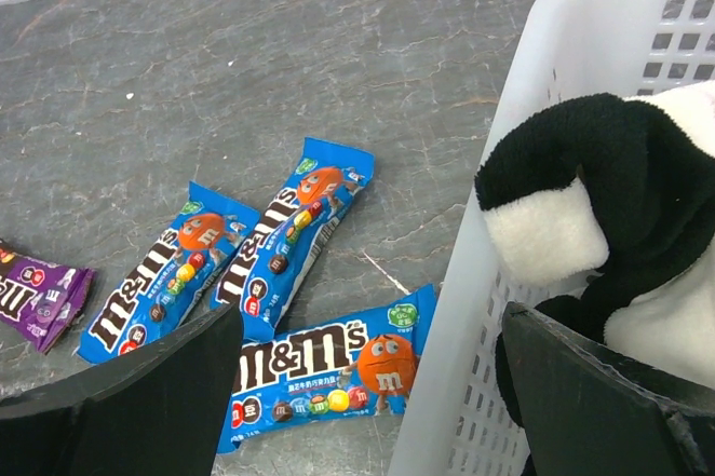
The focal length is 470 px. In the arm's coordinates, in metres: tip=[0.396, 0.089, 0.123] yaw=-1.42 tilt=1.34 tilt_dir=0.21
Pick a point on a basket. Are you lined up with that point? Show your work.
Basket: at (449, 356)
Where the gripper would land, going straight down: (418, 372)
Gap right in the image ~ 0.023 m
Gap up in the image ~ -0.014 m (measured in the arm's xy plane; from this camera angle, the point appears above the landing spot)
Image right, in the arm's axes = (cos(yaw), sin(yaw)) = (cos(-1.42), sin(-1.42)) = (0.150, -0.989)
Image up, in the arm's axes = (-sin(yaw), cos(yaw)) = (0.989, 0.150)
Move = gap right * image right + gap up * image up = 0.023 * (0.150, -0.989) + (-0.014) * (0.989, 0.150) = (-0.010, -0.025) m
New position = tip + move = (0.396, 0.089) + (-0.010, -0.025) = (0.386, 0.064) m
Length of the move = sqrt((-0.010)**2 + (-0.025)**2) = 0.027 m
Lined up (within 0.02 m)? 0.027 >= 0.02, so no
